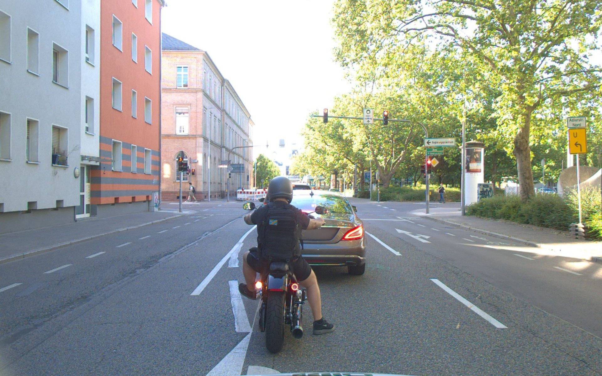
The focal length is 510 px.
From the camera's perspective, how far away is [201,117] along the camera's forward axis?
48.1 metres

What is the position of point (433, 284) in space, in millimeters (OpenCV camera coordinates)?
(2062, 1529, 8174)

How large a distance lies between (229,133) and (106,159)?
45.8m

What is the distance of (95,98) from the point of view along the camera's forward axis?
21.3 metres

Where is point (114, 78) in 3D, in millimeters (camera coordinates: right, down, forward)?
(-8822, -4662, 23285)

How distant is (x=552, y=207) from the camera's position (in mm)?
17571

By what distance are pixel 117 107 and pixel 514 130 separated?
1885 centimetres

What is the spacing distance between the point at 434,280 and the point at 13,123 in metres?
13.1

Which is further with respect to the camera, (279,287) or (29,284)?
(29,284)

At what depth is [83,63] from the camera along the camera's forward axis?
20.1 meters

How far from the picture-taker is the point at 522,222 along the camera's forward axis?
66.0ft

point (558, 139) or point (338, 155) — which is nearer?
point (558, 139)

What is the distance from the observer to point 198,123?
158ft

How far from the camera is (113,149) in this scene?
24.4 meters

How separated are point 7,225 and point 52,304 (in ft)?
32.4

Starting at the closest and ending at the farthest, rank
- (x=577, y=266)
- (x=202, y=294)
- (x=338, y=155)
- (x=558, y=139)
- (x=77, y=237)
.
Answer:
1. (x=202, y=294)
2. (x=577, y=266)
3. (x=77, y=237)
4. (x=558, y=139)
5. (x=338, y=155)

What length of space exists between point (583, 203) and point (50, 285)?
584 inches

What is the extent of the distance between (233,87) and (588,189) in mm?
51852

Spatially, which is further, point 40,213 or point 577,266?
point 40,213

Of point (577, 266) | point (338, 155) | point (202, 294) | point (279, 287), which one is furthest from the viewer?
point (338, 155)

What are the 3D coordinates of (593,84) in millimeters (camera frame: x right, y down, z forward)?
(12861, -4294, 22674)

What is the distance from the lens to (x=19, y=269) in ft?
31.8

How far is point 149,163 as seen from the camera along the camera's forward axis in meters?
29.4
